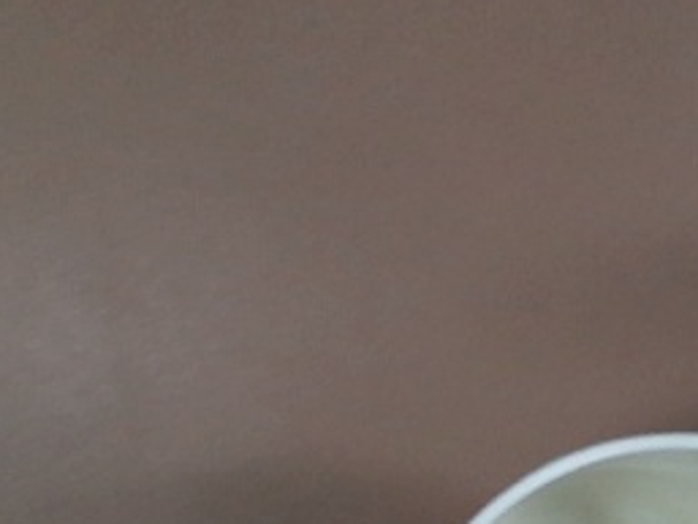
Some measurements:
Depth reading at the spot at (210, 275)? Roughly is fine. 30 centimeters.
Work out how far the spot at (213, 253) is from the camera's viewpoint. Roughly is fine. 30 centimeters.
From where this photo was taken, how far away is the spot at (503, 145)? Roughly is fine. 29 centimeters.
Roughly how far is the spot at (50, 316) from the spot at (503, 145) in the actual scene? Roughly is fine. 14 centimeters.
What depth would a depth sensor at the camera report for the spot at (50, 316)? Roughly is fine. 30 centimeters.
